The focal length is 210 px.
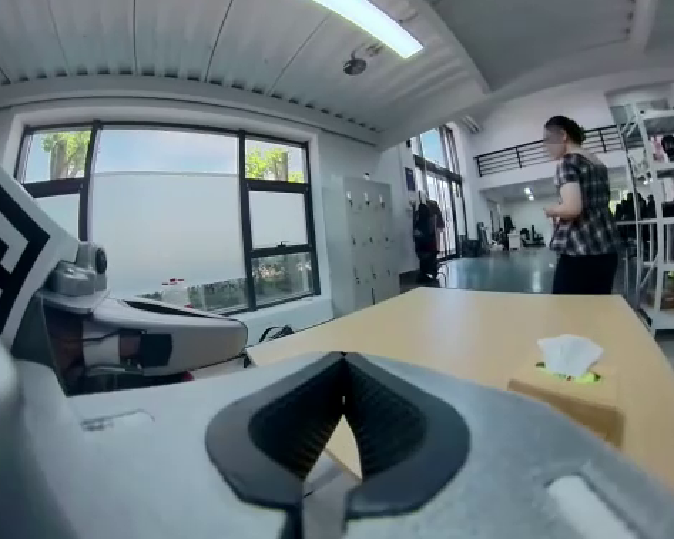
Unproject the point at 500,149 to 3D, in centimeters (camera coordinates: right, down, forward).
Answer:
(345.3, -246.1, 339.7)

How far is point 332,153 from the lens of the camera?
2650mm

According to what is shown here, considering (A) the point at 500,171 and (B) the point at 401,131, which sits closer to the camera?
(B) the point at 401,131

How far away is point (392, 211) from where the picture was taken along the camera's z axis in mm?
2764

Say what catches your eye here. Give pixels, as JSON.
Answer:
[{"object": "box", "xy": [570, 405]}]

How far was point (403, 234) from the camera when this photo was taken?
3.654 meters

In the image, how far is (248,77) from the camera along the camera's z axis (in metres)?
1.606

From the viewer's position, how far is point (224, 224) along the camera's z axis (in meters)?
2.201

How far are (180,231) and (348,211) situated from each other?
180.3 cm

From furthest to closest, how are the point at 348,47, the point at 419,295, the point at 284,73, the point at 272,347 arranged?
the point at 284,73, the point at 348,47, the point at 419,295, the point at 272,347

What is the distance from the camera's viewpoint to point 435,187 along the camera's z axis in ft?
14.054

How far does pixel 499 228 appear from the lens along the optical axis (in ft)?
13.974

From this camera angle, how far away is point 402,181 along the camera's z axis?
3.621 meters

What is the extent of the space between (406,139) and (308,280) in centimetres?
253.1

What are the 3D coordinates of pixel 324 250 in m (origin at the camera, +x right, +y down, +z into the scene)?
(-0.164, -0.242, 2.723)

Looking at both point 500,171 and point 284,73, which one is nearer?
point 284,73

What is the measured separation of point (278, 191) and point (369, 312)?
2162mm

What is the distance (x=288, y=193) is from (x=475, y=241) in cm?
411.3
